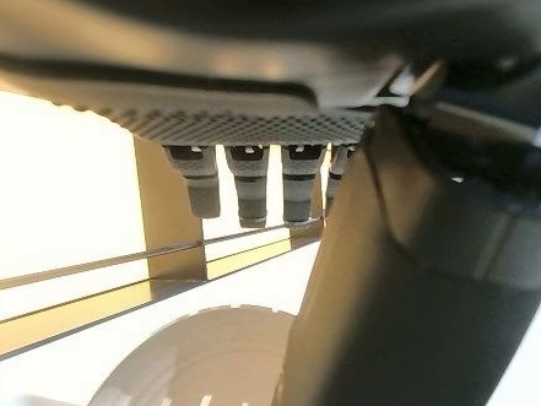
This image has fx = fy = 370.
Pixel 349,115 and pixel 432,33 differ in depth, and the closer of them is pixel 432,33.
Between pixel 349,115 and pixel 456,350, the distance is 5 cm.
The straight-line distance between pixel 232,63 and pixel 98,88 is 2 cm.
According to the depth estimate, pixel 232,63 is 6 cm from the camera.
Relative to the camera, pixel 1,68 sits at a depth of 6 cm.
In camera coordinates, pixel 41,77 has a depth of 6 cm.
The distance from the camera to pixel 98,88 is 6 cm.
